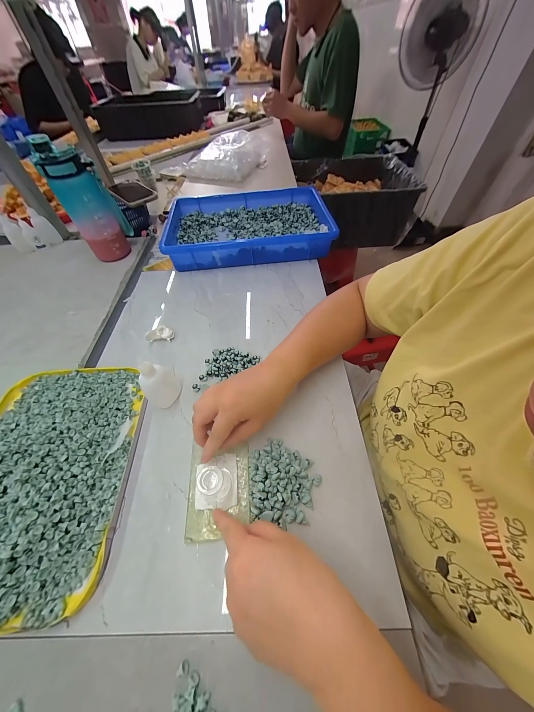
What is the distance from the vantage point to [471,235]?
0.220 metres

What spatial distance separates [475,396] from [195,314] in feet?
1.362

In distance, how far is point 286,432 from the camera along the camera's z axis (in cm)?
31.0

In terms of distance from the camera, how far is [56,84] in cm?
57.7

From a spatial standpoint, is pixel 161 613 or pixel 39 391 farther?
pixel 39 391

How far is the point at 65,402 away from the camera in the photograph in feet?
1.018

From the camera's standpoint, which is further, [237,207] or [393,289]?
[237,207]

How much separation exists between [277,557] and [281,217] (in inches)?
27.10

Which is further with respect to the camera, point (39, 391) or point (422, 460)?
point (39, 391)

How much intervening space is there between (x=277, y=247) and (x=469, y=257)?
35.4 cm

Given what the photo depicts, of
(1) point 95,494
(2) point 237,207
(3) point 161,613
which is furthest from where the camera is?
(2) point 237,207

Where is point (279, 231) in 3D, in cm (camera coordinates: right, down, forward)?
(3.0, -29.7, 56.1)

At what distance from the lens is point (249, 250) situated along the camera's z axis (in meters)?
0.499

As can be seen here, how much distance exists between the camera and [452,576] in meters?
0.195

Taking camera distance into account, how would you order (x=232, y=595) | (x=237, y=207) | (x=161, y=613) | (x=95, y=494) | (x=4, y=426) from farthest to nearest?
1. (x=237, y=207)
2. (x=4, y=426)
3. (x=95, y=494)
4. (x=161, y=613)
5. (x=232, y=595)

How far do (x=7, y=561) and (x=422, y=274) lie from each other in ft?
1.645

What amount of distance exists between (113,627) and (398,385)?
0.371m

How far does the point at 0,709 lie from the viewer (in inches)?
7.41

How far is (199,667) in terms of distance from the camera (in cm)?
19.8

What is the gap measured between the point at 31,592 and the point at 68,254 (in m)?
0.649

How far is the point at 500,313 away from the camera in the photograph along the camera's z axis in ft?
0.627

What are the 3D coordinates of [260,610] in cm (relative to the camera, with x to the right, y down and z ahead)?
(-0.5, 16.7, 15.4)

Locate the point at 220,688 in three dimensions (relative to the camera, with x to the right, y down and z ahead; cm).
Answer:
(-3.8, 27.1, 19.2)
